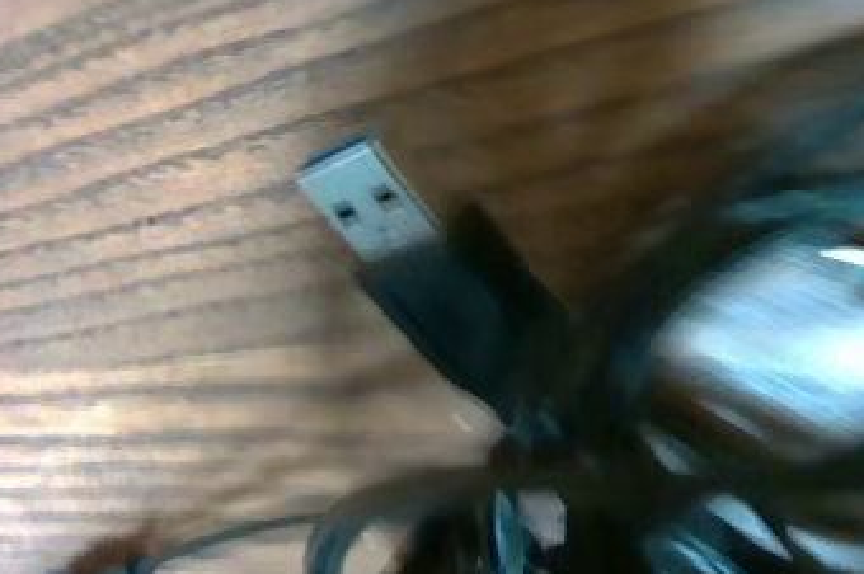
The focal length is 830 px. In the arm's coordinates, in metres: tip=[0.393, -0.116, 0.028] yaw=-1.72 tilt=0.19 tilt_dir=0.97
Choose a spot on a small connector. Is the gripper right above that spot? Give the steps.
Small connector: at (351, 179)
Where the gripper would land: (557, 400)
Error right in the image: about -0.030 m
Error up in the image: about 0.032 m
Image right, in the arm's axes = (cos(yaw), sin(yaw)) = (cos(-1.72), sin(-1.72)) = (-0.149, -0.989)
Image up, in the arm's axes = (-sin(yaw), cos(yaw)) = (0.989, -0.149)
Move = error right * image right + error up * image up = -0.030 * (-0.149, -0.989) + 0.032 * (0.989, -0.149) = (0.036, 0.025) m
Goal = tip + move = (0.393, -0.116) + (0.036, 0.025) = (0.429, -0.091) m
Length of the move = sqrt(0.036^2 + 0.025^2) = 0.044 m
Lined up (within 0.02 m)? 0.044 >= 0.02, so no
